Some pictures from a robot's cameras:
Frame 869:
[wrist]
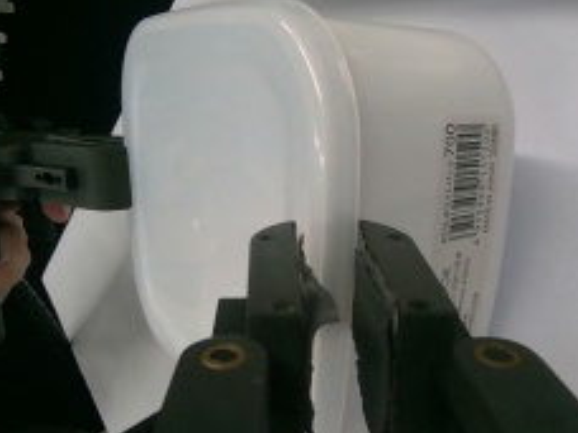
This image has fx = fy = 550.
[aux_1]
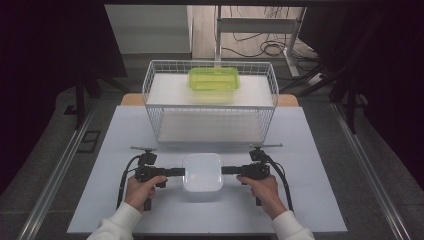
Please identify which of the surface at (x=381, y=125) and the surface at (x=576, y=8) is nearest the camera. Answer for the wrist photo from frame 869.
The surface at (x=381, y=125).
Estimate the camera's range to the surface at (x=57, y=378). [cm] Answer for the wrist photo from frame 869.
128.9 cm.
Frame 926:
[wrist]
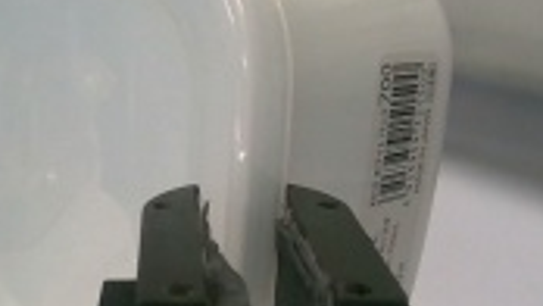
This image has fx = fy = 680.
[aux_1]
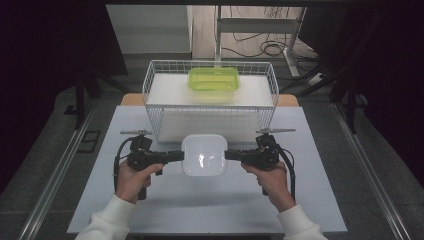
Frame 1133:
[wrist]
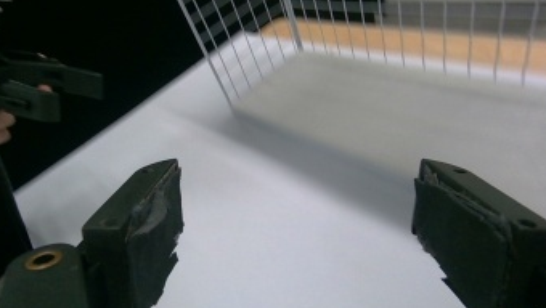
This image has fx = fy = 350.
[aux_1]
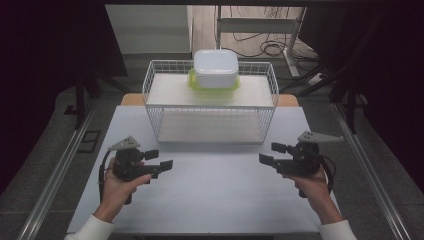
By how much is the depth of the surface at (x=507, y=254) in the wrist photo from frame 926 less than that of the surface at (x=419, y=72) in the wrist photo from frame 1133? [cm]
14.6 cm.
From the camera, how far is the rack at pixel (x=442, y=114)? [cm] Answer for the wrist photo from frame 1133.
35.3 cm.
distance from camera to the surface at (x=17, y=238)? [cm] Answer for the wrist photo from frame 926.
17.9 cm.
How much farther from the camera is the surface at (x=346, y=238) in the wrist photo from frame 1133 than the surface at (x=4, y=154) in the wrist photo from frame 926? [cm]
12.3 cm.
